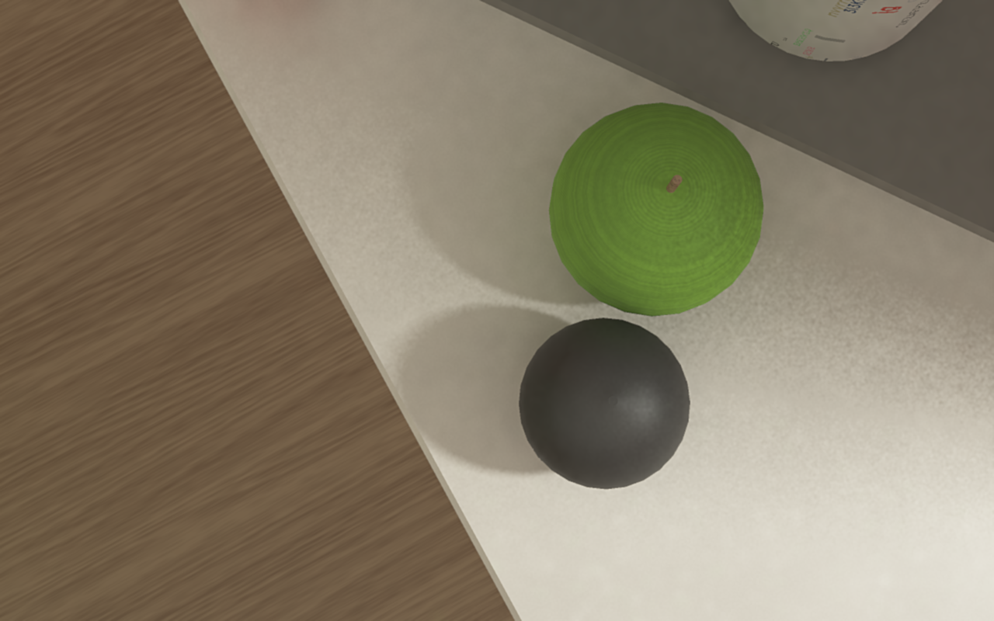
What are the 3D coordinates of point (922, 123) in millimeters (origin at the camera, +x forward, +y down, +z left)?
(339, -60, -136)

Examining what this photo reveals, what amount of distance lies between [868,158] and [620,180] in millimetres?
99

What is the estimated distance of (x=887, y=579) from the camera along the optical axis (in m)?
0.330

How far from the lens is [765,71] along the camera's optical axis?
340 millimetres

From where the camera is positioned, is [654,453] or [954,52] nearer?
[654,453]

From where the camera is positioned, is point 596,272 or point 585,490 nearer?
point 596,272

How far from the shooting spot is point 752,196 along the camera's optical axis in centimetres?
29.5

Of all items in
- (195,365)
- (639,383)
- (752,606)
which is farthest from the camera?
(195,365)

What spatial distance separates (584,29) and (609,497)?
150 mm

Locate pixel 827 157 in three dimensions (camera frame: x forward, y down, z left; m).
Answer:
(0.339, -0.049, -0.106)

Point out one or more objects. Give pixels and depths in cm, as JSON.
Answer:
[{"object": "ball", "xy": [604, 403], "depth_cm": 28.7}]

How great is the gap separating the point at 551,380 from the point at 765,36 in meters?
0.132

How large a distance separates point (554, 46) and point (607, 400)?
12.8cm

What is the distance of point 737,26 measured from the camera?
0.342 meters

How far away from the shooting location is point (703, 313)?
34.0 centimetres

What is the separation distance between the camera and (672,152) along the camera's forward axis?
0.288 metres

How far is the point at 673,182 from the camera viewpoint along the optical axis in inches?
10.84

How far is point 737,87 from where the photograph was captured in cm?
34.0
